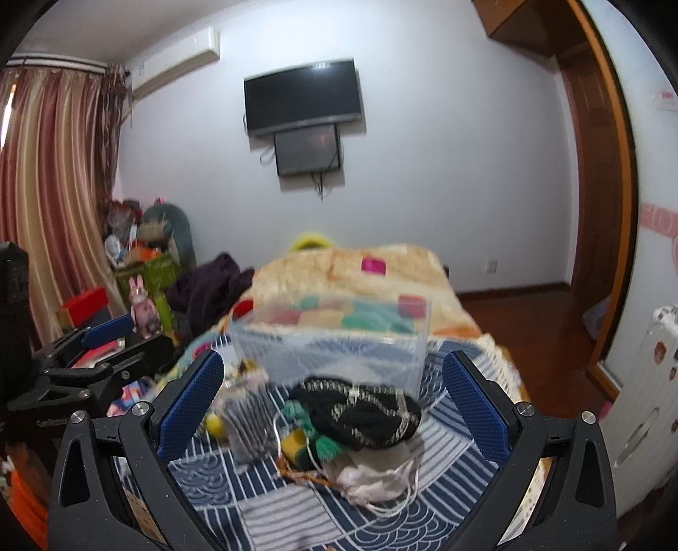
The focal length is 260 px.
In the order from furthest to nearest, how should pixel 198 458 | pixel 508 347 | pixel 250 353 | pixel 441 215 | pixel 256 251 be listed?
pixel 256 251
pixel 441 215
pixel 508 347
pixel 250 353
pixel 198 458

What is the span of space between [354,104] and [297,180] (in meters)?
0.614

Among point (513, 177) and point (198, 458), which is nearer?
point (198, 458)

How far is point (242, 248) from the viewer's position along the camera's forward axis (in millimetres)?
1784

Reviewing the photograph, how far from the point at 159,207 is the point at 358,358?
2014 millimetres

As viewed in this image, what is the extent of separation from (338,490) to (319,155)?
1.590 metres

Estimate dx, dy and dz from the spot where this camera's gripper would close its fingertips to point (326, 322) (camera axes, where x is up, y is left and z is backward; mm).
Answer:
(-45, 11, -392)

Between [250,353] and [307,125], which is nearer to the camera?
[250,353]

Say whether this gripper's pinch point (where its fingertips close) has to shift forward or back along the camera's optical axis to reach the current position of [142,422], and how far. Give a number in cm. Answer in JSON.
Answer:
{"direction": "back", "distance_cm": 7.3}

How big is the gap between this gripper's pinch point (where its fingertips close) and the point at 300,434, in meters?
0.144

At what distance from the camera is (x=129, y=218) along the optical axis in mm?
1554

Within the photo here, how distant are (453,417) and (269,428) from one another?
0.202 m

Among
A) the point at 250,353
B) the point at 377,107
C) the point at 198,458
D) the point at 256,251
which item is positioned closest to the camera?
the point at 198,458

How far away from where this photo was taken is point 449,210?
61.83 inches

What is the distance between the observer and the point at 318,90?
4.276 feet

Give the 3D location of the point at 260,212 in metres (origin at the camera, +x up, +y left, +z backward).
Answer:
(0.466, 0.478, -1.683)

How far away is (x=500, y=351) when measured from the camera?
34.3cm

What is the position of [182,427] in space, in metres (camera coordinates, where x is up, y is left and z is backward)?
(-0.050, 0.052, -0.070)

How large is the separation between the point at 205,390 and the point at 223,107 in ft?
6.464

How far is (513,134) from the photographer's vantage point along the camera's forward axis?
1302 millimetres

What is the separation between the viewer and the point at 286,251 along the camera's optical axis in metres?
1.769

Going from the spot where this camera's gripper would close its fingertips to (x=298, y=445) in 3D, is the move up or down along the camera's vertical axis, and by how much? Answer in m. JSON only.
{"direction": "down", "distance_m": 0.114}

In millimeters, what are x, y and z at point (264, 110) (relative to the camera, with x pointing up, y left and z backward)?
(1085, 430, -1371)

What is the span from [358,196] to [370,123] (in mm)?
491

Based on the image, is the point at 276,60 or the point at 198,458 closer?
the point at 198,458

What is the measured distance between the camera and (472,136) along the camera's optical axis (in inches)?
53.77

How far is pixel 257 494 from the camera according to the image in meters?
0.178
